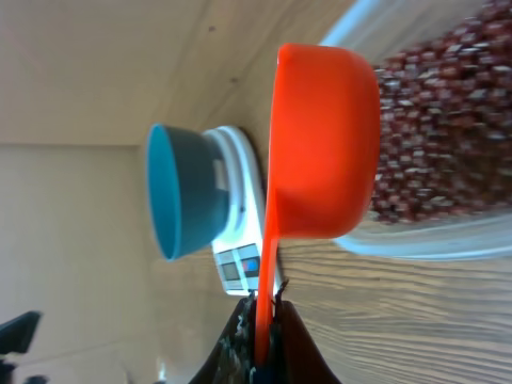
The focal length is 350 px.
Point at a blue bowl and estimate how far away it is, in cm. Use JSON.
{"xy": [188, 203], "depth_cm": 35.6}
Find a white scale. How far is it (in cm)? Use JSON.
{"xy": [238, 243], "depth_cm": 43.3}
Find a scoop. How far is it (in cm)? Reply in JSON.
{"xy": [323, 156], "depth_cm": 9.2}
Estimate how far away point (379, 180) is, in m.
0.199
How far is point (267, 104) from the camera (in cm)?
38.8
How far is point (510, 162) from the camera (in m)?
0.143
